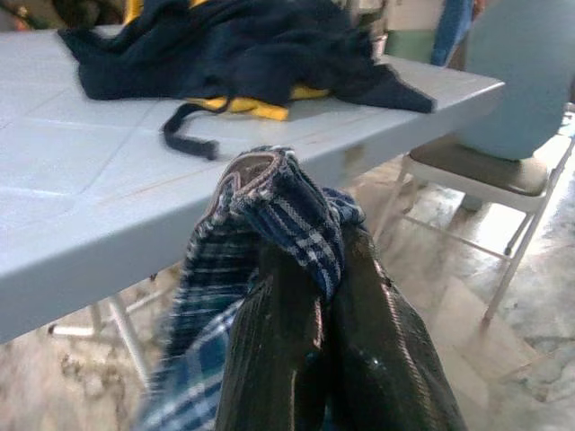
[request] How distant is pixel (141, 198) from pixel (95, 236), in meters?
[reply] Estimated: 0.041 m.
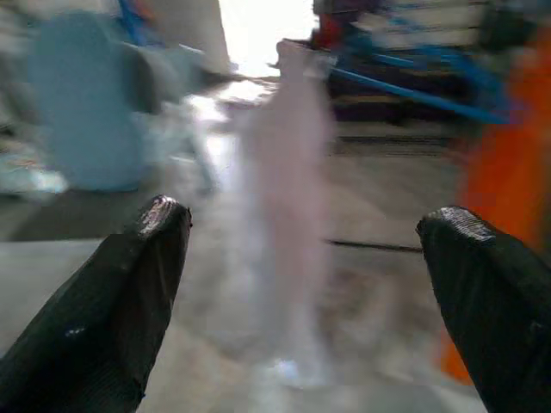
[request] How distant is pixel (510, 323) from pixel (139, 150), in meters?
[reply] Estimated: 0.895 m.
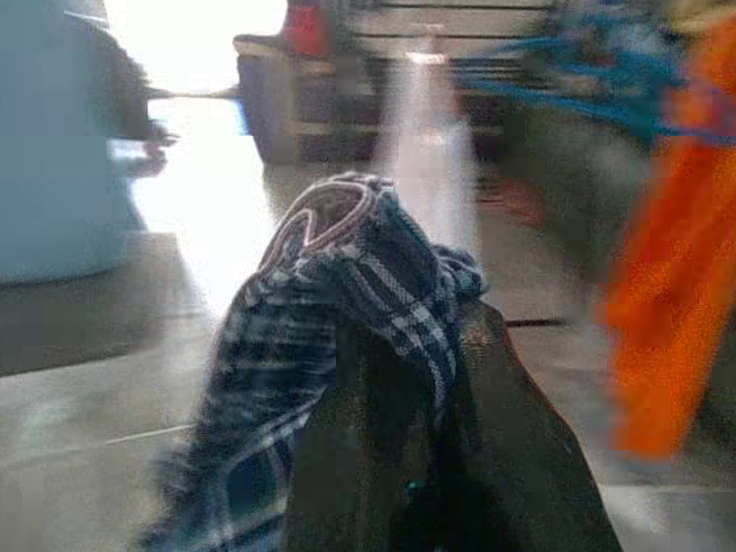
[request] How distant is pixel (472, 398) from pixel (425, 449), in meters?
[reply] Estimated: 0.009 m.
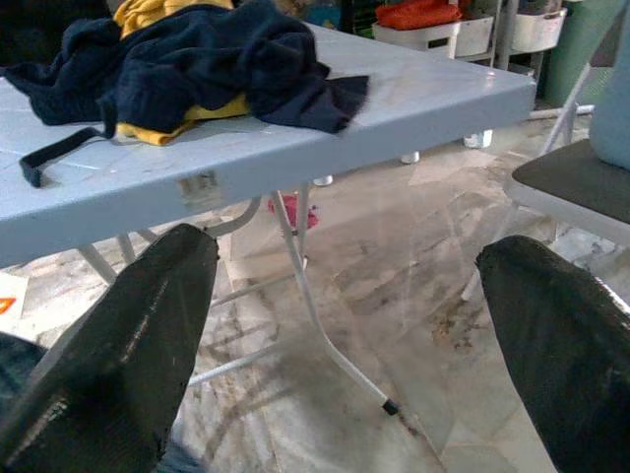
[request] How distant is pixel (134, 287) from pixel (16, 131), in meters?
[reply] Estimated: 0.512 m.
